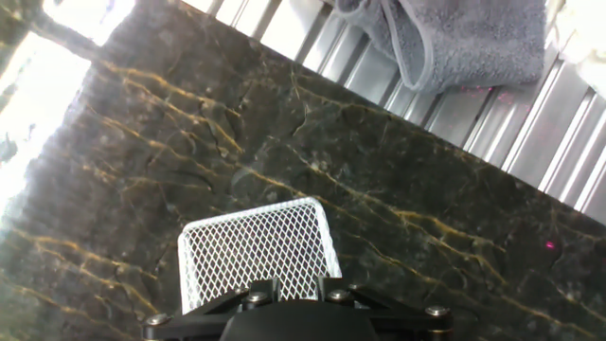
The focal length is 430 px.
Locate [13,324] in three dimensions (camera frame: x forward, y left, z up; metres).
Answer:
(0.336, 0.230, -0.124)

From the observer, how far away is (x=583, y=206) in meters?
0.38

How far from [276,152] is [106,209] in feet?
0.46

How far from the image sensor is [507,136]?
37.4 centimetres

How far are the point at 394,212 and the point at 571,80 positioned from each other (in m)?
0.20

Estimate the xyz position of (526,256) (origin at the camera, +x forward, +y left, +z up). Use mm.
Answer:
(377, -194, -79)

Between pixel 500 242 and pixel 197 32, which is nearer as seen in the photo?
pixel 197 32

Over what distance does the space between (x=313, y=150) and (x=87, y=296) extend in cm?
21.5

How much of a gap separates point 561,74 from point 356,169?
7.94 inches

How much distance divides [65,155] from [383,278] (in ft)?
0.91

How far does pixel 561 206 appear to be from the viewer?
379 mm

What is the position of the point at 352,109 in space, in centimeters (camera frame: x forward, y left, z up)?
(35.7, -3.9, 4.8)

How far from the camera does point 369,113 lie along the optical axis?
14.13 inches

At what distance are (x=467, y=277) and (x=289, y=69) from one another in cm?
23.4

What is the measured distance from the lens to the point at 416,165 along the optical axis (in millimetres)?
364

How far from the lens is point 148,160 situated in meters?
0.34

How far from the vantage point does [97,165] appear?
33.9 cm

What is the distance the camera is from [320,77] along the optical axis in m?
0.35

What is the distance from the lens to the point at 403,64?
327 millimetres
